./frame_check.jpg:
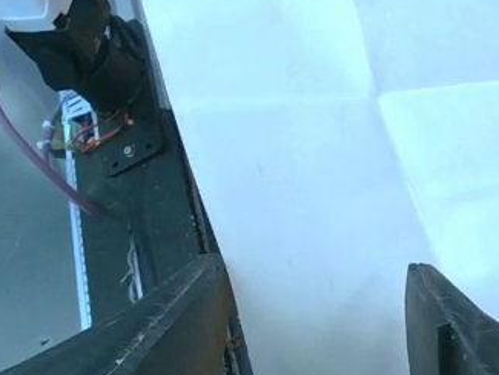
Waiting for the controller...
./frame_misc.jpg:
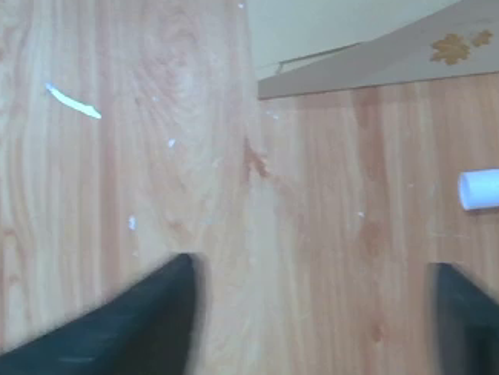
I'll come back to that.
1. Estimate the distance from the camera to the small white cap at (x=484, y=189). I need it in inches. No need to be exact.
13 inches
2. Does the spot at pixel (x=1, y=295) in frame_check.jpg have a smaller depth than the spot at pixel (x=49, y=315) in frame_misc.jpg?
No
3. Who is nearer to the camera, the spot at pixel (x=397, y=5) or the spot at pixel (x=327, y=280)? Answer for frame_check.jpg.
The spot at pixel (x=327, y=280)
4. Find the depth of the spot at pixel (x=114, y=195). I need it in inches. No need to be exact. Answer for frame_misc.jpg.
14 inches
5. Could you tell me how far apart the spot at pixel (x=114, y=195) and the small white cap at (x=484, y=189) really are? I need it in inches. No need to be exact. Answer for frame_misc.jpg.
8 inches
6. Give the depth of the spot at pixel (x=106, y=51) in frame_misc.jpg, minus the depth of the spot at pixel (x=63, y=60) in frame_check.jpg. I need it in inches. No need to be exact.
-10 inches
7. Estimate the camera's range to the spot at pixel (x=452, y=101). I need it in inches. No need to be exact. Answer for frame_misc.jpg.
14 inches
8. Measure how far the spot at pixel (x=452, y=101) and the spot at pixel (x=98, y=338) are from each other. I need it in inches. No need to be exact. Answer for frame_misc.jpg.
11 inches
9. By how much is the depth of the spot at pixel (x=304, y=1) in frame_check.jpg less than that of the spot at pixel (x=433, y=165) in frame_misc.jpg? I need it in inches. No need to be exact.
6 inches
